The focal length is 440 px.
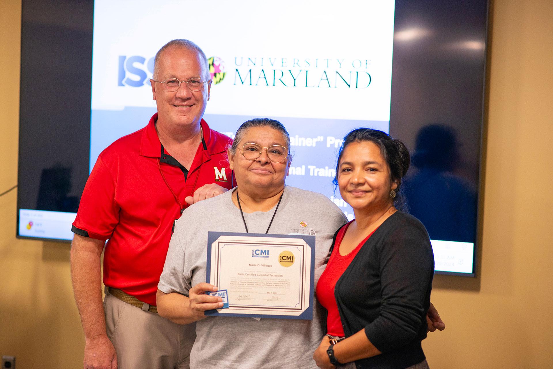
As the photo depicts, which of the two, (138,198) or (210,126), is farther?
(210,126)

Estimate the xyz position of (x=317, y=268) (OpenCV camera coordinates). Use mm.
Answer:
(152, 312, 1624)

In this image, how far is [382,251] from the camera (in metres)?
1.41

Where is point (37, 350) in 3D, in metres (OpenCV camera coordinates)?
(-1.77, 1.23, 3.24)

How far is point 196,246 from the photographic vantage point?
1.59 meters

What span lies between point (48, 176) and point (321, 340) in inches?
91.3

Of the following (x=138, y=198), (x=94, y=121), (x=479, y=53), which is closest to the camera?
(x=138, y=198)

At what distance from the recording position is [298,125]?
2.74 metres

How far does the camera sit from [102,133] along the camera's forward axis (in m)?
2.95

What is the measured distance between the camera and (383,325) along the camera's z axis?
135 centimetres

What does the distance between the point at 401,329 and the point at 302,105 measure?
170cm

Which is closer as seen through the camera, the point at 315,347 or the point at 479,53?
the point at 315,347

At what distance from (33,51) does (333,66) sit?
6.70 feet

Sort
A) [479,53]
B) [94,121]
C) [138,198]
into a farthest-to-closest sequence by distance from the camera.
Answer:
[94,121] → [479,53] → [138,198]

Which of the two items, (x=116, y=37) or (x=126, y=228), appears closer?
(x=126, y=228)

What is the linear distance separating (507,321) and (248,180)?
197cm

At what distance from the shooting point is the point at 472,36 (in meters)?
2.50

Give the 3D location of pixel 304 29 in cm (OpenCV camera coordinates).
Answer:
(17, -96, 271)

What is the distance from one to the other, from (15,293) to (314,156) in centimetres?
244

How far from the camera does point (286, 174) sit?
1.70 m

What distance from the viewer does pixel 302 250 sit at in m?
1.47

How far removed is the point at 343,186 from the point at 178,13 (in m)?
1.90

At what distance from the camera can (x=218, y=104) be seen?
2.84m
